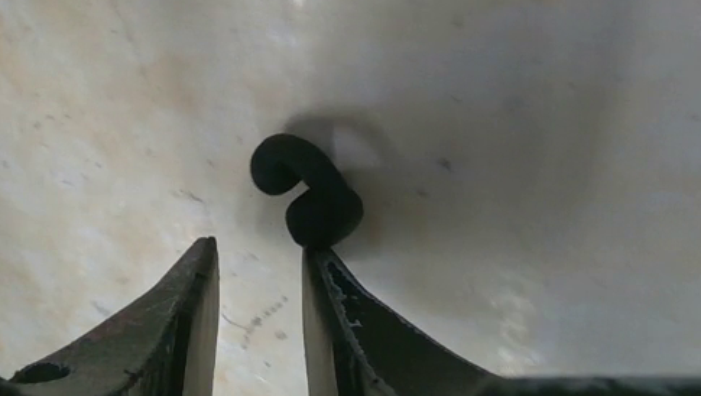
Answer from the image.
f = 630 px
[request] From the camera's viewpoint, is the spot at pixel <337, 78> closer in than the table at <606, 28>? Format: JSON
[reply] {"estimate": false}
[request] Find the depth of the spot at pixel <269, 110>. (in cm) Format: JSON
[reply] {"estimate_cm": 13.4}
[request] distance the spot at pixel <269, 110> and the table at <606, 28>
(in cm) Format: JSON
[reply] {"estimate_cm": 6.7}
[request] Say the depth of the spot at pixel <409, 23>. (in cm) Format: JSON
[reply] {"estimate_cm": 11.1}
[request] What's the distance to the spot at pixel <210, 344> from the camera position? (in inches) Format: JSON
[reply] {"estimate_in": 5.0}
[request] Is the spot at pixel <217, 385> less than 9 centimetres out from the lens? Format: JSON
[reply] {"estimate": false}
